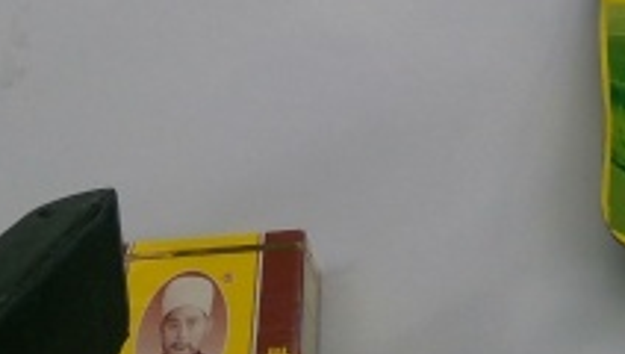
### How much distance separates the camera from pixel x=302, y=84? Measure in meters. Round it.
0.23 meters, roughly.

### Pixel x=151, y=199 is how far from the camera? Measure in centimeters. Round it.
Approximately 21 centimeters.

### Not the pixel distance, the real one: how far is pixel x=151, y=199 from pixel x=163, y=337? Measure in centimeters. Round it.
Estimated: 7 centimeters.

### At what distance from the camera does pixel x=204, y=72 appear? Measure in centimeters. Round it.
Approximately 24 centimeters.

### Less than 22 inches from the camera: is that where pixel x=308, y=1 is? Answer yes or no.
yes

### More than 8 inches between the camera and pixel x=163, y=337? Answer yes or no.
no

